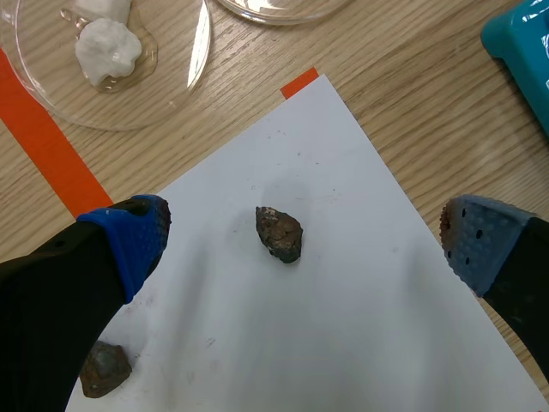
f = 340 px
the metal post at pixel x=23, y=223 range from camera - not in this picture
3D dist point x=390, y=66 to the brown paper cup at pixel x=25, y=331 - no brown paper cup in this image
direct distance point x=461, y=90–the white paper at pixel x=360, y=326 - 4.9 inches
